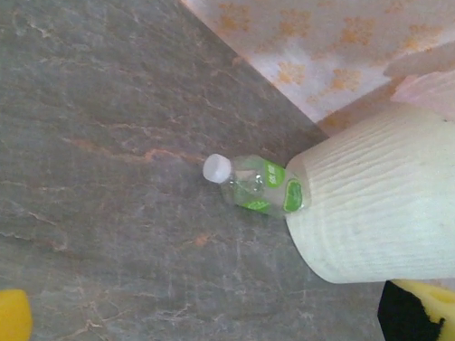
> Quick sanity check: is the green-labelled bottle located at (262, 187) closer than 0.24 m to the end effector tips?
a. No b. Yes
a.
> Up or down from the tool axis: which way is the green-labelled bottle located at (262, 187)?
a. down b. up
a.
